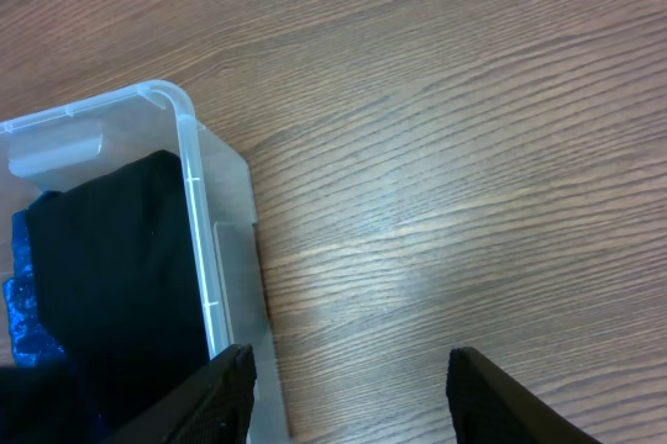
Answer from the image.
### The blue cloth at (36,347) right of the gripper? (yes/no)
No

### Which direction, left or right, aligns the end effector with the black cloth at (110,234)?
Left

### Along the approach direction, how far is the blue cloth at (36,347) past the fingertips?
202 millimeters

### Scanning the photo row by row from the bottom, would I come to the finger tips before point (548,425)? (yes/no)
No

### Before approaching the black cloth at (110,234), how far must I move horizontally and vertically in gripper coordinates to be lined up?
204 millimeters left, 80 millimeters down

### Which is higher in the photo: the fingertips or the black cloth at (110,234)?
The black cloth at (110,234)

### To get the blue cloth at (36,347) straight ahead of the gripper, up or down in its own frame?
Down

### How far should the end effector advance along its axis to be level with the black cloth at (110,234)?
229 millimeters

